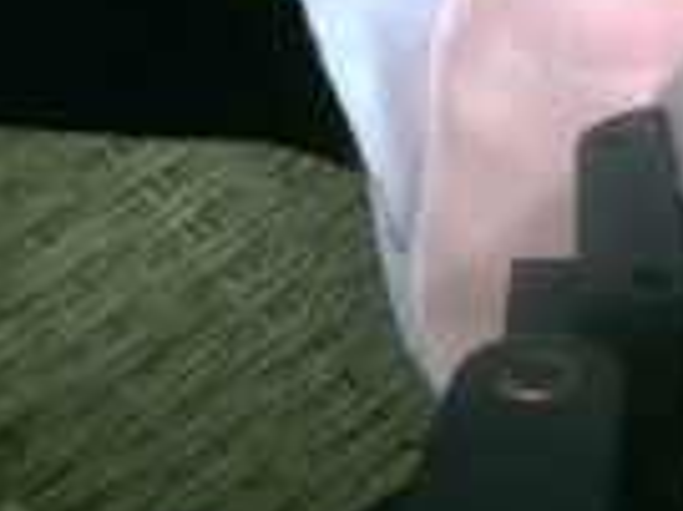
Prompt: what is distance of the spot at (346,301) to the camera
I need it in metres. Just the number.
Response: 0.230

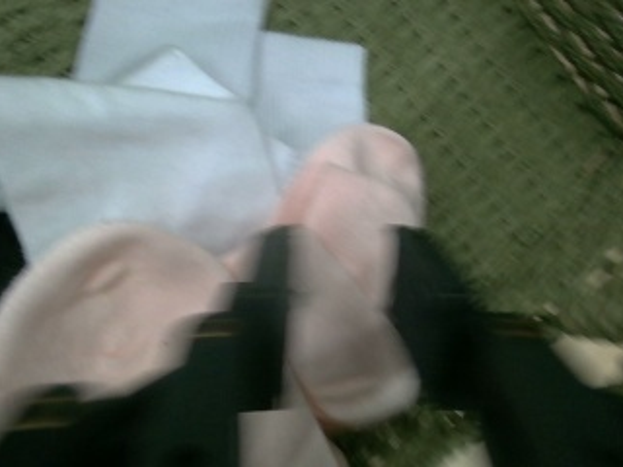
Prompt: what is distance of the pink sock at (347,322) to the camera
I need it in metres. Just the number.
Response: 0.106

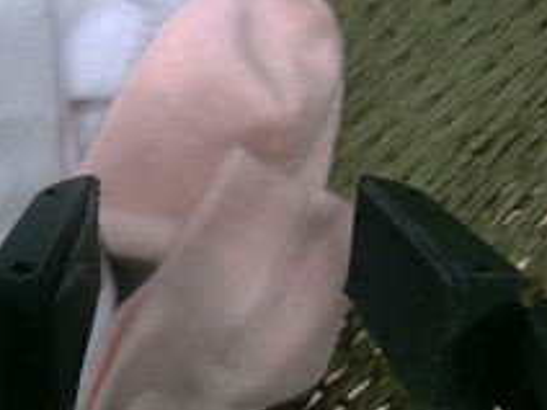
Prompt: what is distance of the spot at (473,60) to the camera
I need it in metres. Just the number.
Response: 0.205

